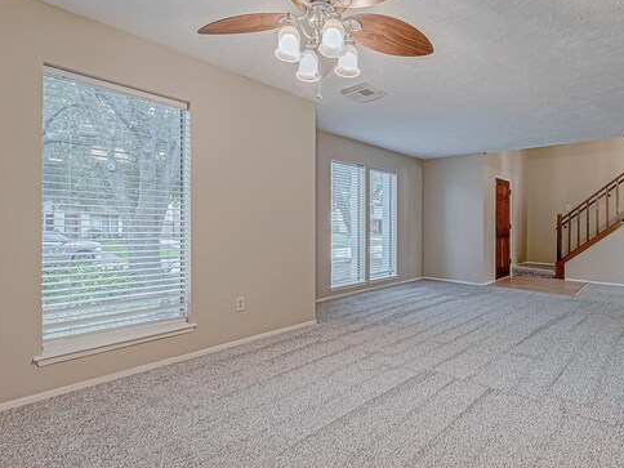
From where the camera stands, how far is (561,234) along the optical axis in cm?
696

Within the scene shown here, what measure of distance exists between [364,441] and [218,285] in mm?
1816

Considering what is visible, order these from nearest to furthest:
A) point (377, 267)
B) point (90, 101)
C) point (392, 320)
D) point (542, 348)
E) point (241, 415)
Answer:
point (241, 415) < point (90, 101) < point (542, 348) < point (392, 320) < point (377, 267)

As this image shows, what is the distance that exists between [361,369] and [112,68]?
2801mm

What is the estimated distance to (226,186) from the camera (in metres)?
3.25

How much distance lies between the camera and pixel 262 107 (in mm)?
3480

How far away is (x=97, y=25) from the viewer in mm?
2560

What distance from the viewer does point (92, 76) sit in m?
2.59

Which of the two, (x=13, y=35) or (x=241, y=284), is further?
(x=241, y=284)

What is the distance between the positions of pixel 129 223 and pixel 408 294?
403 centimetres

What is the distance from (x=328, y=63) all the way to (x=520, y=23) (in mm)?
1253

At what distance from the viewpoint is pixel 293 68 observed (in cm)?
309

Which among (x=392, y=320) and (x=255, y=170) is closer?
(x=255, y=170)

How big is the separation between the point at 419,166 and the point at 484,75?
13.1 feet

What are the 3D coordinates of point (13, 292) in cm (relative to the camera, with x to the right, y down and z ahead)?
(-175, 34, 235)

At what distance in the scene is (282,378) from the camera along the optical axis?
267cm

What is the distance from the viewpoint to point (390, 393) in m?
2.38

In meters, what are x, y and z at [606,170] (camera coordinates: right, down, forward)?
(6.20, -1.33, 7.13)

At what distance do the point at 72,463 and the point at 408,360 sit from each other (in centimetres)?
216

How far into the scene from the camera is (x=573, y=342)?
10.7ft

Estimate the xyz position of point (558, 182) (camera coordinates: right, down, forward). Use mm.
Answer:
(5678, -1183, 7887)

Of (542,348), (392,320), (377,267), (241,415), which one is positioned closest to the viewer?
(241,415)

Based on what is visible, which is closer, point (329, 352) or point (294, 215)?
point (329, 352)
